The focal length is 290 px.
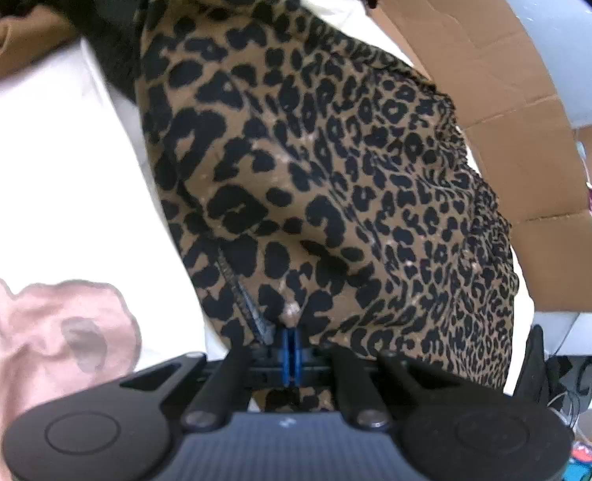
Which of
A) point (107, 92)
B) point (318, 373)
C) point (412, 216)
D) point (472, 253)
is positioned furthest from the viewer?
point (472, 253)

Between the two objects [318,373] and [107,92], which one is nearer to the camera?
[318,373]

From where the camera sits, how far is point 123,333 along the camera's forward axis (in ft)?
0.393

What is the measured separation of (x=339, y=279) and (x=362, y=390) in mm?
109

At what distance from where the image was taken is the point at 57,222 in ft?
0.351

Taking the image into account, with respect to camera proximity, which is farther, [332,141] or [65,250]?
[332,141]

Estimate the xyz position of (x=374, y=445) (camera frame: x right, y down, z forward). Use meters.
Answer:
(0.016, 0.040, 0.046)

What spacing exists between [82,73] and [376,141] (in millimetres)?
240

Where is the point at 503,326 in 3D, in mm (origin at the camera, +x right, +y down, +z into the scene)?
(325, 126, 360)

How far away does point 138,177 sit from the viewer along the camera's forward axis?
0.135m

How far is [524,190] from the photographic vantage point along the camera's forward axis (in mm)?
429

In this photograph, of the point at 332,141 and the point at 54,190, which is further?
the point at 332,141

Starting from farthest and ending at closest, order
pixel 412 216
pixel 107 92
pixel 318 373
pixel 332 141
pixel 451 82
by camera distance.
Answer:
pixel 451 82 > pixel 412 216 > pixel 332 141 > pixel 107 92 > pixel 318 373

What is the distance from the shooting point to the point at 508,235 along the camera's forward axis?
15.81 inches

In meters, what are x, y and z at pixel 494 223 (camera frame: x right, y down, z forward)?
(0.294, -0.031, 0.364)

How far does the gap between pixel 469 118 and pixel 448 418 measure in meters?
0.561

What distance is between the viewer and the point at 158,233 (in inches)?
5.44

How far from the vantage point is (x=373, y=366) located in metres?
0.087

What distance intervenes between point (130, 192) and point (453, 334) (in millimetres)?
320

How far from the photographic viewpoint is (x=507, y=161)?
0.432m

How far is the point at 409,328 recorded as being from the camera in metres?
0.227

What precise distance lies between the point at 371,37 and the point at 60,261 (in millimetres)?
385

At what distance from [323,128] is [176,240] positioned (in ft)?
0.450
